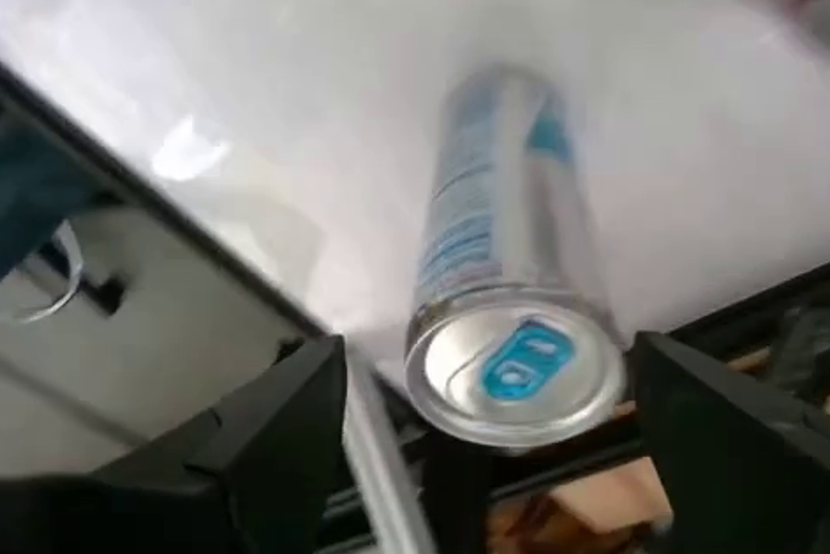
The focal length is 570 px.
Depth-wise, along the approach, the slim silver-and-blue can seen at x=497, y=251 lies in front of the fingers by 36mm.
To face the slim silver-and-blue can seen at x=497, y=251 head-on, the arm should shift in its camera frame up.
